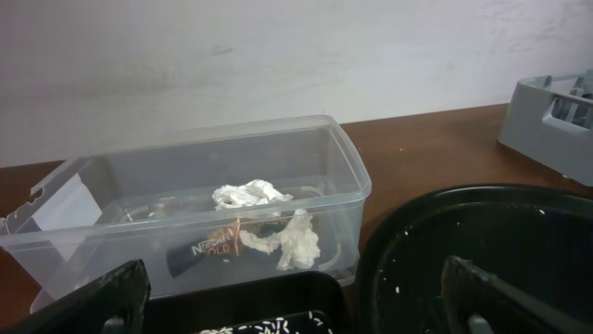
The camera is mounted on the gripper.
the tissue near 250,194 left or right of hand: Left
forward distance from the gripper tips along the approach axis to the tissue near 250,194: 10.3 in
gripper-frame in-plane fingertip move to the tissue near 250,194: 2.3 in to the left, 5.1 in down
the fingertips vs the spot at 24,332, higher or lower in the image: Higher
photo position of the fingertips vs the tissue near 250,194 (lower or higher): Lower
